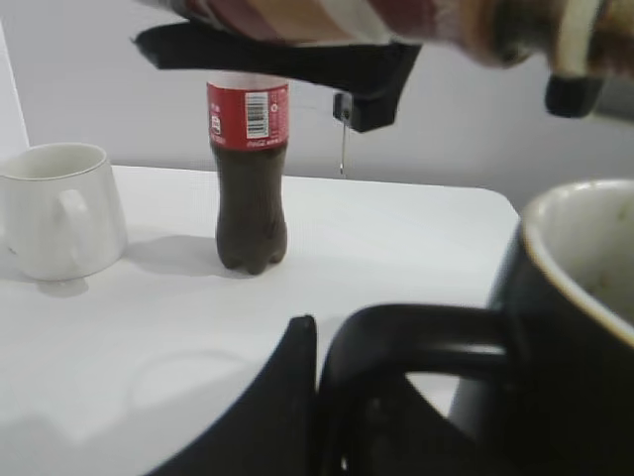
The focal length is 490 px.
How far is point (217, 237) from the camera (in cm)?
41.2
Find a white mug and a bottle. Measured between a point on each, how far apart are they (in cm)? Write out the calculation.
White mug: pixel (64, 223), depth ≈ 36.7 cm
Bottle: pixel (248, 103), depth ≈ 34.7 cm
Offset in the image plane ≈ 16.4 cm
Depth offset = 36.7 - 34.7 = 2.0 cm
Total distance = sqrt(offset in the image plane^2 + depth offset^2) = sqrt(16.4^2 + 2.0^2) = 16.5 cm
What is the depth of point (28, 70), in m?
0.58
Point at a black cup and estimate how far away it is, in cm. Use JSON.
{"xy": [542, 359], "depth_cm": 7.1}
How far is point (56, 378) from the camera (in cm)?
30.4
